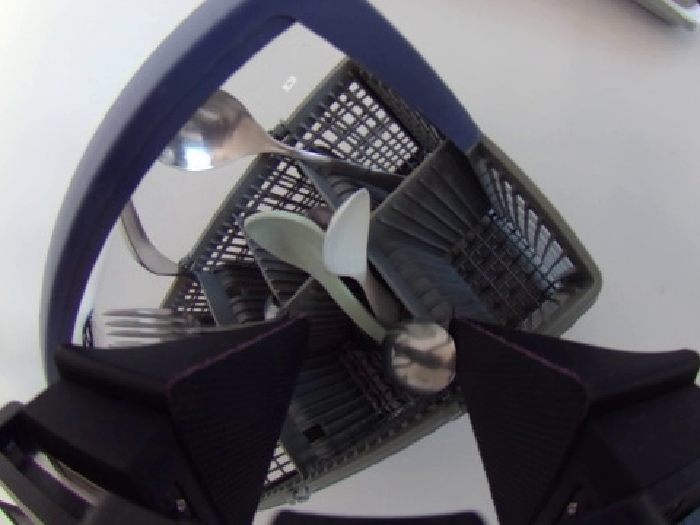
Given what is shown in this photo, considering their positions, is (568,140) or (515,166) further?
(568,140)

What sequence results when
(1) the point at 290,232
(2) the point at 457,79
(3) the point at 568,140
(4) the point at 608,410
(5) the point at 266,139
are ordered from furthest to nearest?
(2) the point at 457,79, (3) the point at 568,140, (5) the point at 266,139, (1) the point at 290,232, (4) the point at 608,410

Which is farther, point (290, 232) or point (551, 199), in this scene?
point (551, 199)

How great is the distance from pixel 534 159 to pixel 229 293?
222 mm

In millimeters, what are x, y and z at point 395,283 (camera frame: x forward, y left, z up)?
(132, -18, -9)

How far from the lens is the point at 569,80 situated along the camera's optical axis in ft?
0.585

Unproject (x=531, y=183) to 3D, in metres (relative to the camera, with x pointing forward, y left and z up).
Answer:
(0.095, -0.060, 0.026)

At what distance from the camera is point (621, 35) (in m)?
0.149

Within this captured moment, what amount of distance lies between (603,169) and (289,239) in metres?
0.203

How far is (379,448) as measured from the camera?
0.390 ft

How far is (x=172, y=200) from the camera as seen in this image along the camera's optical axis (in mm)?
445

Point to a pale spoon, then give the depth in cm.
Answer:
(347, 239), 11.5 cm

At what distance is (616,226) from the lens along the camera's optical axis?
161mm

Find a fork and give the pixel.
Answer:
(129, 324)

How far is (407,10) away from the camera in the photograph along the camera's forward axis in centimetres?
25.9

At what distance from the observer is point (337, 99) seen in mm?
151

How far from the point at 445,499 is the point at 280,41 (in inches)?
20.76

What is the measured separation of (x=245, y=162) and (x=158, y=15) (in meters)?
0.343

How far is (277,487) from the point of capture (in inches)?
6.06
